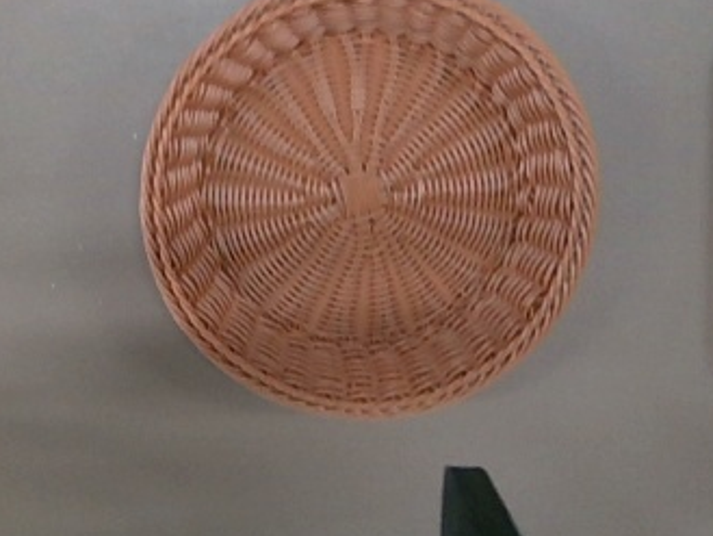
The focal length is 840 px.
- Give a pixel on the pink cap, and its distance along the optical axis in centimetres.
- I can't tell, because I don't see any pink cap.
- How far from the camera would you say the spot at pixel column 623, row 187 is?
- About 61.1 centimetres.
- Where in the image do you see the basket, and how far from the camera (in centimetres)?
- column 365, row 194, 58.1 centimetres
